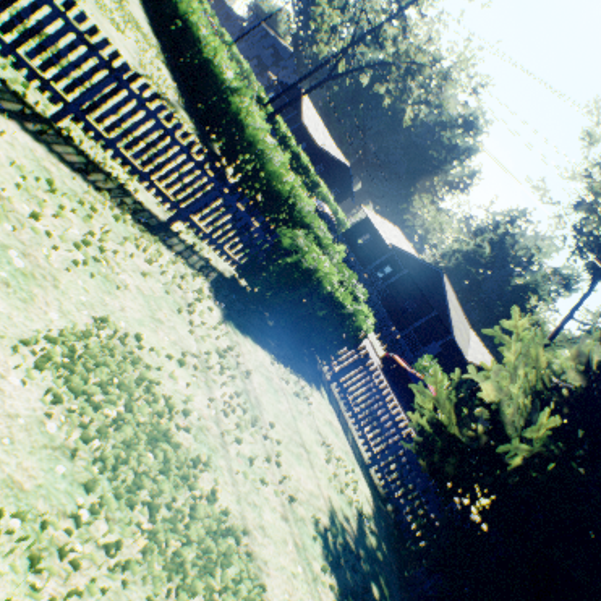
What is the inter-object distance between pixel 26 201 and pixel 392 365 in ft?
70.7

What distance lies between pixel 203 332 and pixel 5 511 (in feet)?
15.6

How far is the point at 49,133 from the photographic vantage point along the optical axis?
24.6 feet

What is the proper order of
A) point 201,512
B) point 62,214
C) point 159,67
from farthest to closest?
point 159,67, point 62,214, point 201,512

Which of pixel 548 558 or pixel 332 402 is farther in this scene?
pixel 332 402

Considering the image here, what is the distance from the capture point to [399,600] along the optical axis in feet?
28.5

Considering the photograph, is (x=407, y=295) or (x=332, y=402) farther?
(x=407, y=295)

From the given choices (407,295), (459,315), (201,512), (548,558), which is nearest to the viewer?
(201,512)

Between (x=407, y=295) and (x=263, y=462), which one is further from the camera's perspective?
(x=407, y=295)

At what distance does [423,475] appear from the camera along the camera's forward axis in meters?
11.4

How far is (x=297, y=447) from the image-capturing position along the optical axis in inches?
343

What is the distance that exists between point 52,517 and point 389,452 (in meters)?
9.29

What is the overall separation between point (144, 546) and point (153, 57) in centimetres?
1894

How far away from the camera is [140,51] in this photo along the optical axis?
1769 centimetres

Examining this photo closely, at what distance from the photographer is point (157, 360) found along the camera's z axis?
635 cm

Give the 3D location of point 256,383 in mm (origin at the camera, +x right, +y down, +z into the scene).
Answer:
(-687, 1393, 8846)

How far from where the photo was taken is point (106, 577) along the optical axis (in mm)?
3830

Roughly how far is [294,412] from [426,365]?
21793mm

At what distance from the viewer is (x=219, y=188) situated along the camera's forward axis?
9.51 metres

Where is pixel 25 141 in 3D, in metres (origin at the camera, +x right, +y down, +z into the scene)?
(-3.33, -1.94, 6.73)

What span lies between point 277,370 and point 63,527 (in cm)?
656

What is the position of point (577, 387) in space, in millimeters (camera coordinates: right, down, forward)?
(5337, 1682, 9448)

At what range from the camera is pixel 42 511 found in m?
3.72
